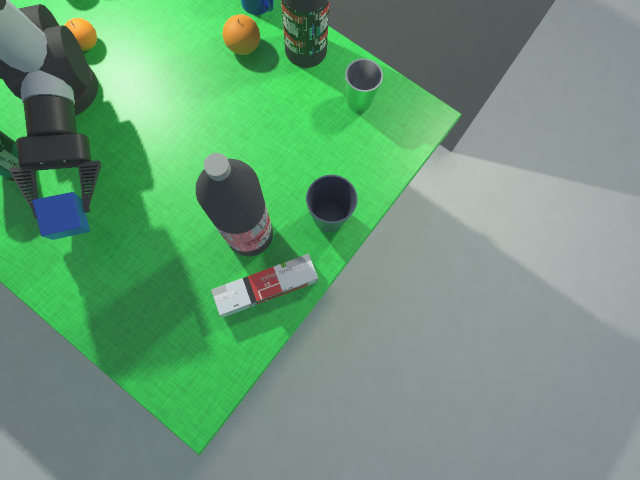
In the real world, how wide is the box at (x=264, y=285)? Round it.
Best guess: 2 in.
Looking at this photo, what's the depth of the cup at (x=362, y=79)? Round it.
The depth is 35 in.
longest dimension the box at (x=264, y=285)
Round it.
7 in or so.
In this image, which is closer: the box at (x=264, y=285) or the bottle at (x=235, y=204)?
the bottle
